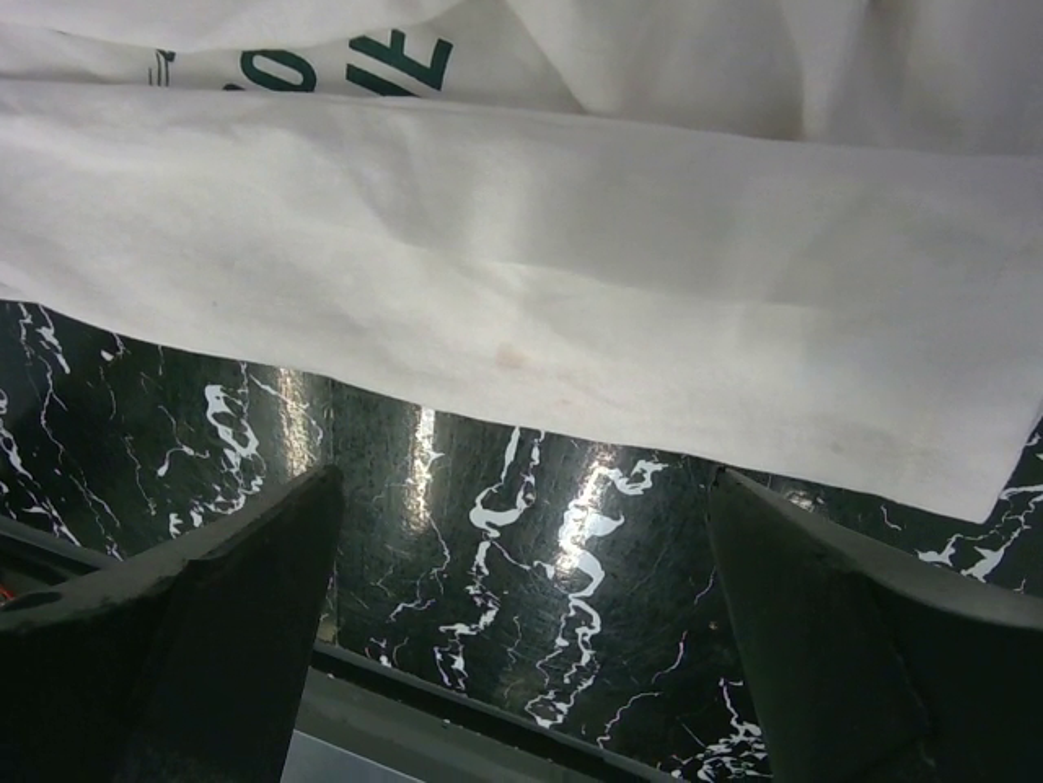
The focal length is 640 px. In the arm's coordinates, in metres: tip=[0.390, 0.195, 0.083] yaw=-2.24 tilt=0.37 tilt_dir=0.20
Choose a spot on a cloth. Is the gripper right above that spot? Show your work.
Cloth: pixel (639, 232)
Where the gripper would land: (575, 357)
Error right in the image: about 0.019 m
Error up in the image: about 0.049 m
Image right, in the arm's axes = (cos(yaw), sin(yaw)) = (cos(-2.24), sin(-2.24)) = (-0.620, -0.784)
Image up, in the arm's axes = (-sin(yaw), cos(yaw)) = (0.784, -0.620)
Move = error right * image right + error up * image up = 0.019 * (-0.620, -0.784) + 0.049 * (0.784, -0.620) = (0.027, -0.045) m
Goal = tip + move = (0.390, 0.195) + (0.027, -0.045) = (0.417, 0.150) m
Length of the move = sqrt(0.027^2 + (-0.045)^2) = 0.052 m
Lined up (within 0.02 m)? 0.052 >= 0.02, so no
